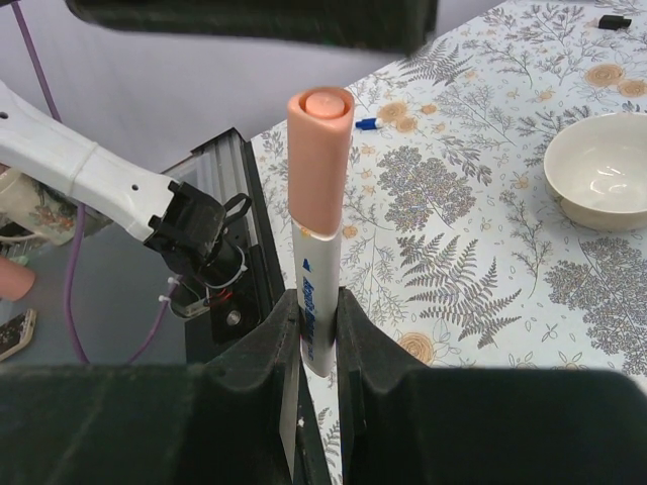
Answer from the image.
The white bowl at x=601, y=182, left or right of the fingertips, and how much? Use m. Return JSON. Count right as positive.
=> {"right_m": 0.277}
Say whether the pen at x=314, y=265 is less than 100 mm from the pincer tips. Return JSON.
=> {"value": true}
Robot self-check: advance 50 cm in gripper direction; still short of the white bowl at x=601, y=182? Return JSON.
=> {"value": false}
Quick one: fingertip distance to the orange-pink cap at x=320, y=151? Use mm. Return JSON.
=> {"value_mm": 84}
